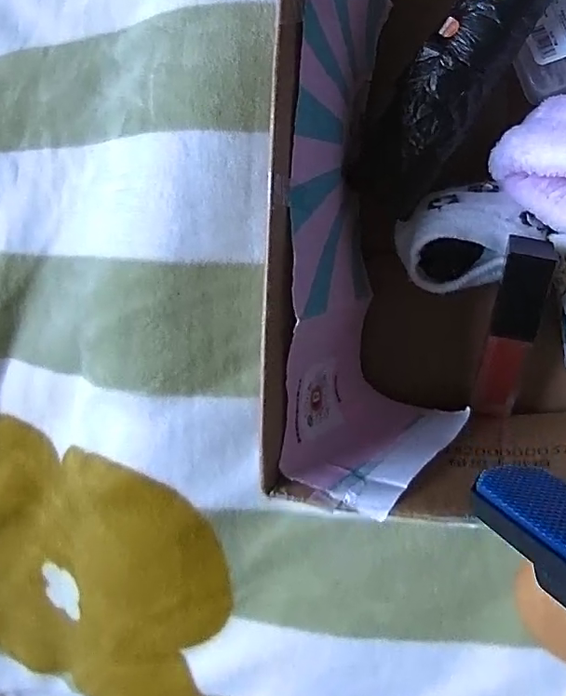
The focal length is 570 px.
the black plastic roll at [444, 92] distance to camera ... 20.9 centimeters.
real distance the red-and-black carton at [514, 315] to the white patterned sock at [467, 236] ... 4.0 centimeters.
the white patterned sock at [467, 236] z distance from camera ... 23.0 centimeters.
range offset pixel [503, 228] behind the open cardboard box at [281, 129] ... 4.3 centimeters.
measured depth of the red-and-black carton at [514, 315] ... 23.0 centimeters.
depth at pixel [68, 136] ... 32.7 centimeters.
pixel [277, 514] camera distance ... 31.5 centimeters.
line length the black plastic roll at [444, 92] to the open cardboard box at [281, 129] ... 7.8 centimeters.
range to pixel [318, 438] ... 23.6 centimeters.
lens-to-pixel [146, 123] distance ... 29.7 centimeters.
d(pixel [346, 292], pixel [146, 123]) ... 15.3 centimeters.
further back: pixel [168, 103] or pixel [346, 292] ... Pixel [168, 103].
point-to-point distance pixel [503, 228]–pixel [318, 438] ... 11.7 centimeters.
